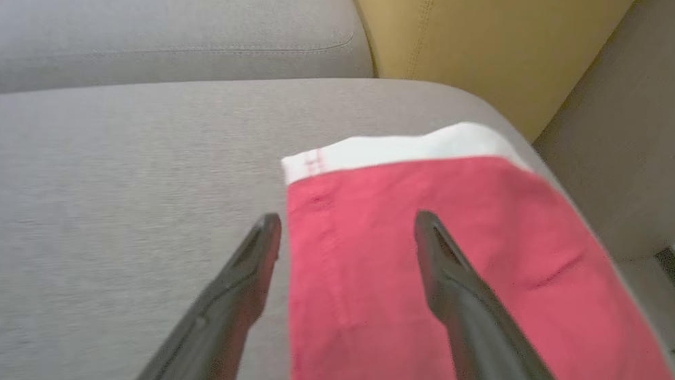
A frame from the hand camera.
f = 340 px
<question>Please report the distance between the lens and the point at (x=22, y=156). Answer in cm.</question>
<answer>It's about 23.9 cm away.</answer>
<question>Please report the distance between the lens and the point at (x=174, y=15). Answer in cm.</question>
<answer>It's about 44.2 cm away.</answer>
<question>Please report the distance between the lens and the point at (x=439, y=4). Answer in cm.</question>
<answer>It's about 39.8 cm away.</answer>
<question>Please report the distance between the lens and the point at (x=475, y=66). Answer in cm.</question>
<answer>It's about 45.0 cm away.</answer>
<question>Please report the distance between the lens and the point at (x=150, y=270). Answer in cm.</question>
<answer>It's about 19.1 cm away.</answer>
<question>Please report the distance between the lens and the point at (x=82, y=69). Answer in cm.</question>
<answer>It's about 41.4 cm away.</answer>
